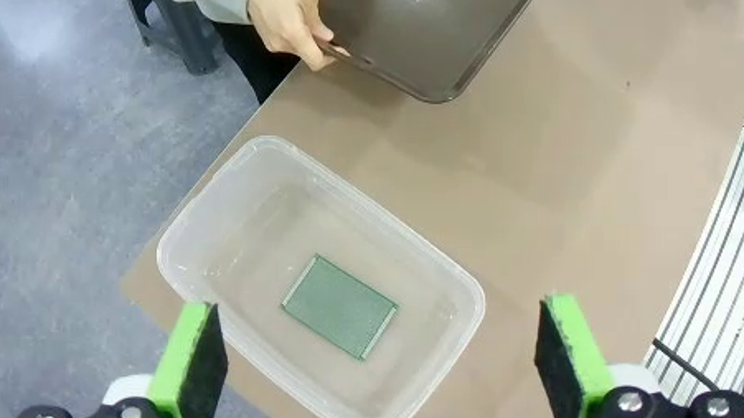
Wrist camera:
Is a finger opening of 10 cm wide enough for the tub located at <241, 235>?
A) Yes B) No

B

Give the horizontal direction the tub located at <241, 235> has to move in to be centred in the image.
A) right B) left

A

